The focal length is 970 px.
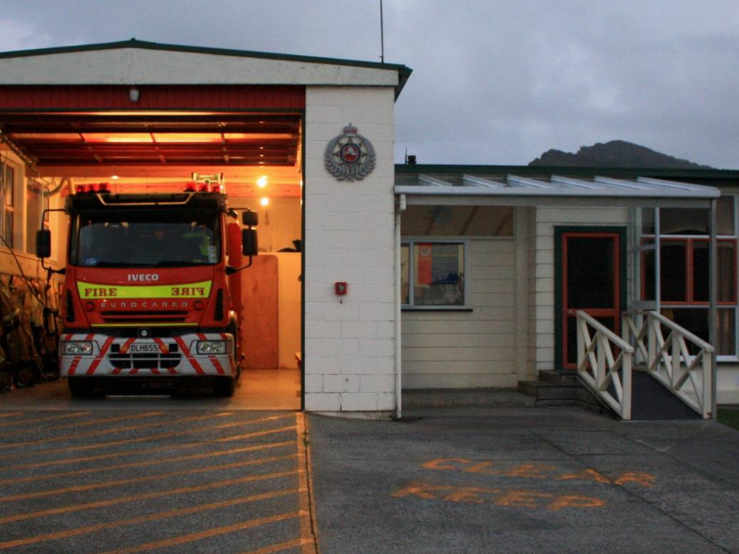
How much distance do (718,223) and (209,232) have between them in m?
8.19

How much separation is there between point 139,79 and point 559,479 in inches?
272

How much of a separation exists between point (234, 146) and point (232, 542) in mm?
9033

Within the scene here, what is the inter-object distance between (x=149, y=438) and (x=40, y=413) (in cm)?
218

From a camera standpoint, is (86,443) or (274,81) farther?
(274,81)

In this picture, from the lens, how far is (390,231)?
11937 millimetres

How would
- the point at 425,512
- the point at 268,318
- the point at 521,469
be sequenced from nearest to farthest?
the point at 425,512
the point at 521,469
the point at 268,318

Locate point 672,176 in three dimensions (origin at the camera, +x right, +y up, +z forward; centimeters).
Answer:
(464, 154, 1478)

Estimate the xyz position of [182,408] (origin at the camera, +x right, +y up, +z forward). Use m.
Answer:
(-2.34, -1.64, 12.08)

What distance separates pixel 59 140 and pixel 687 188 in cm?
890

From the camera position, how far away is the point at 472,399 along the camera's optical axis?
13822 millimetres

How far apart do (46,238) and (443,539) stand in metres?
7.85

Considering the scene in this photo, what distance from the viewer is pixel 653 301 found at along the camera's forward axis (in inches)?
555

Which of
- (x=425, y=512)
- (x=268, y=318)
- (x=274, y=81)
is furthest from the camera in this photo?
(x=268, y=318)

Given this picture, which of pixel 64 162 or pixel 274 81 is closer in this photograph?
pixel 274 81

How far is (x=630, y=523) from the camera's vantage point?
24.2 feet

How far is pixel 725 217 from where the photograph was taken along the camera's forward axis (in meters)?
15.5

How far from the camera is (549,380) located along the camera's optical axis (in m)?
14.1

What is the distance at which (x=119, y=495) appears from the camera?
7891 mm

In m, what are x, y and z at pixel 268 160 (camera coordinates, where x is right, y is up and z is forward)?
(-1.66, 1.91, 15.90)

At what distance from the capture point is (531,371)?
14.8 meters

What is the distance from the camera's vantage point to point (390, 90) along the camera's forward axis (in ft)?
39.4

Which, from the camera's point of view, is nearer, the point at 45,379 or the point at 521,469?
the point at 521,469
